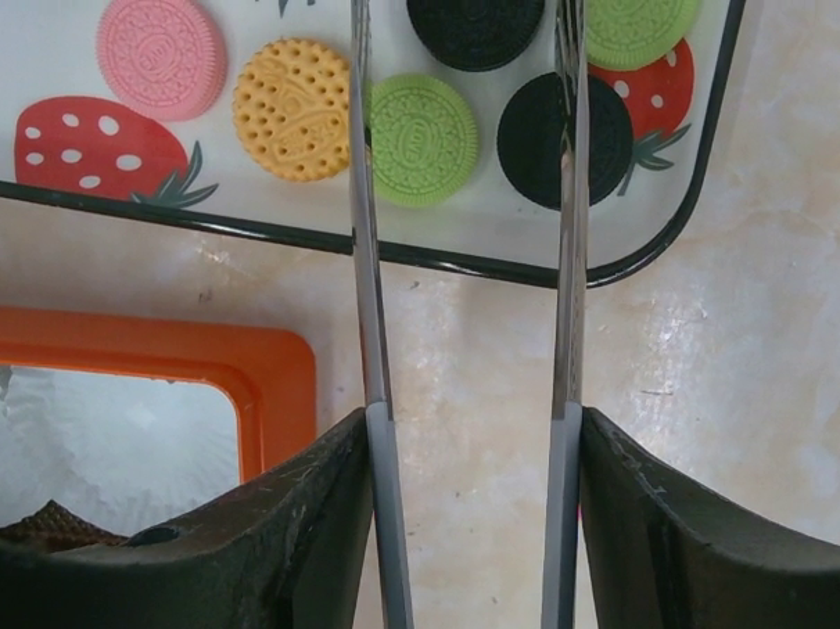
Question: Which side of the frame, right or left, would you cut away to lose the orange cookie @ [291, 96] while keeping the pink cookie @ [161, 42]?
Answer: right

Question: If a robot misplaced the pink cookie @ [161, 42] onto the orange cookie @ [291, 96]'s location, which direction in the image fixes it, left or right?
Answer: left

